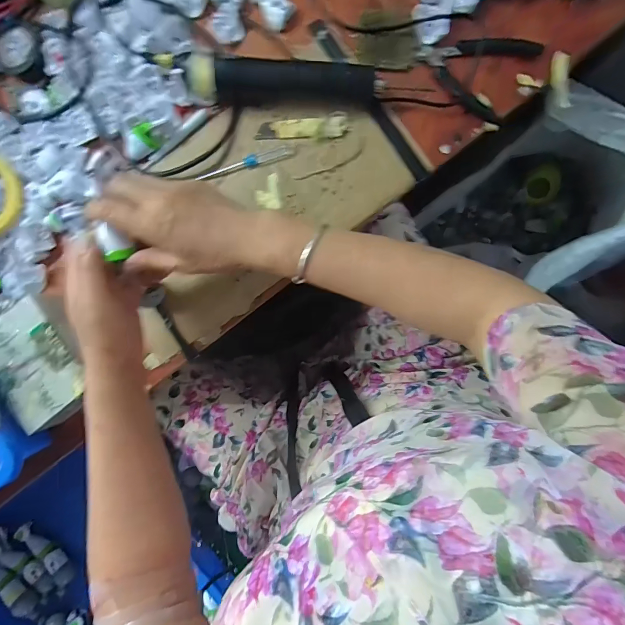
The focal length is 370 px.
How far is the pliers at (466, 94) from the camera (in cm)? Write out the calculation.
Opposite edges: (418, 54), (542, 53)
True size parallel to the image plane ≈ 12.5 cm
Size in the image = √((542 − 418)² + (54 − 53)²) = 124 px
Distance from the camera = focal length × true size / size in the image = 370 × 12.5 / 124 = 37.3 cm
